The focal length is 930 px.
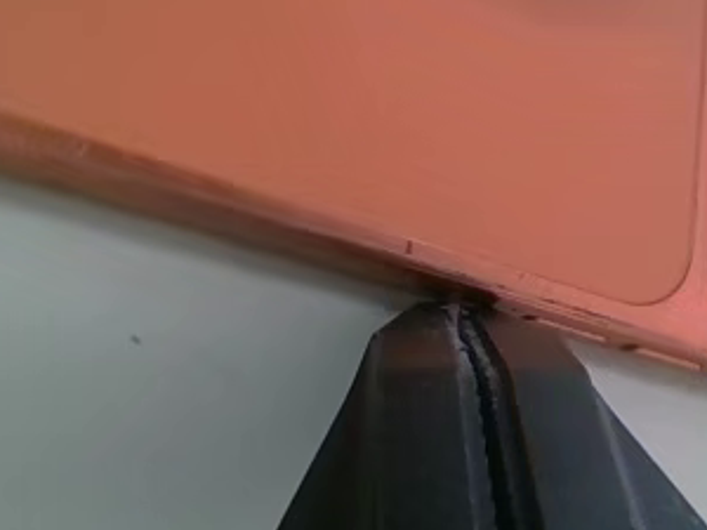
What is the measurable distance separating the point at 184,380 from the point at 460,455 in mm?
37

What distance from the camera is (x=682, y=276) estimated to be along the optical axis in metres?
0.105

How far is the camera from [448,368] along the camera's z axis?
2.91 inches

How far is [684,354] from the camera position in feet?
0.344

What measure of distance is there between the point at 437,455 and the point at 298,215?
0.113ft

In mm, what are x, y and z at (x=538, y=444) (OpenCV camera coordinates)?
(13, 13, 66)

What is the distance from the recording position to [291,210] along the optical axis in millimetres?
92

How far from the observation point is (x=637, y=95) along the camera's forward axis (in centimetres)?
11.0

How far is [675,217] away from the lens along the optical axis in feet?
0.351

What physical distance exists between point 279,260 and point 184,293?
0.010 metres

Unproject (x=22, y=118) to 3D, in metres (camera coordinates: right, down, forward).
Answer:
(-0.030, -0.013, 0.085)

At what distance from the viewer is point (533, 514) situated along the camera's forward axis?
0.062m

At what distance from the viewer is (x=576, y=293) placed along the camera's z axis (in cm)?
10.0

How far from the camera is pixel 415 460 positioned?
6.5 cm

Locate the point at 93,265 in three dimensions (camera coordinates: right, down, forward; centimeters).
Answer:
(-2.5, 0.0, 9.0)
